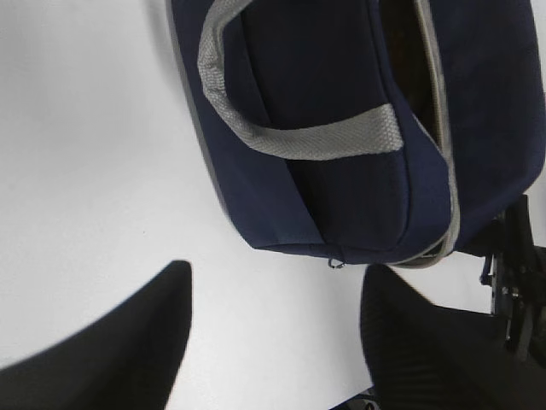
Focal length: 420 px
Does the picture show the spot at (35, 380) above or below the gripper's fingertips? Below.
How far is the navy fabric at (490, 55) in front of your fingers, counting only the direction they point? Roughly 12.4cm.
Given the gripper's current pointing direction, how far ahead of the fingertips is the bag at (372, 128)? Roughly 5.7cm.
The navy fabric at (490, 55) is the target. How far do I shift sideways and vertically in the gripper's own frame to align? 10.7cm to the right; 6.0cm up.
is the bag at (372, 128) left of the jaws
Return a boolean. False
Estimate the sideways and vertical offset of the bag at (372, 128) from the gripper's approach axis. 3.5cm to the right; 3.8cm up.
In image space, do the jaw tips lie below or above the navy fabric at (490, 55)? Below.
